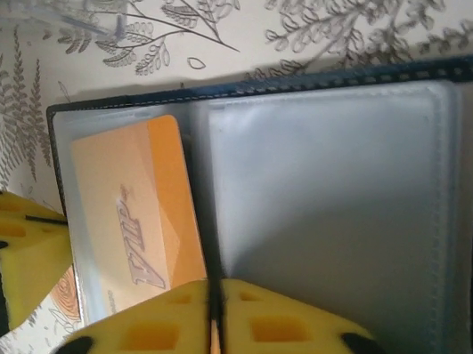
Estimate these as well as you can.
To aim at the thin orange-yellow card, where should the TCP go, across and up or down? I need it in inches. 1.0 in left / 0.9 in up.
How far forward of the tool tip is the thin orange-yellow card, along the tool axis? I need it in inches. About 0.9 in.
